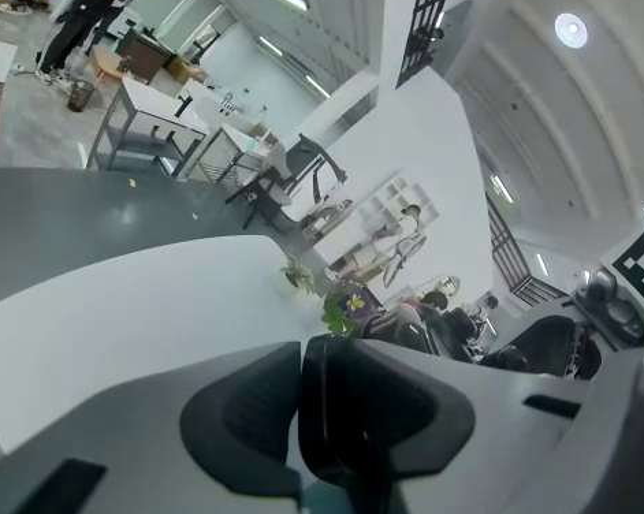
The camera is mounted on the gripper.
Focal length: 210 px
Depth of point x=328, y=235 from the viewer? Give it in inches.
122.3 inches.

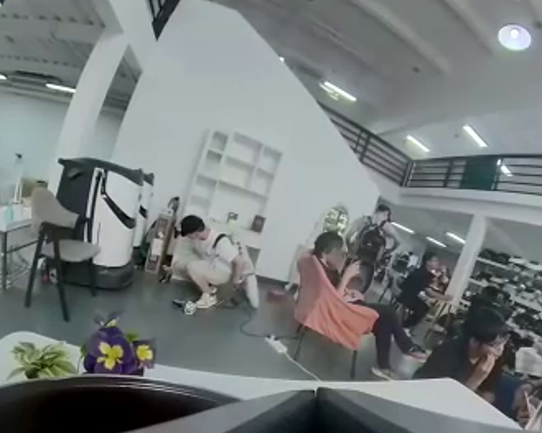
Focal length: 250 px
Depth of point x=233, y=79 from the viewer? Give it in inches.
132.1 inches.

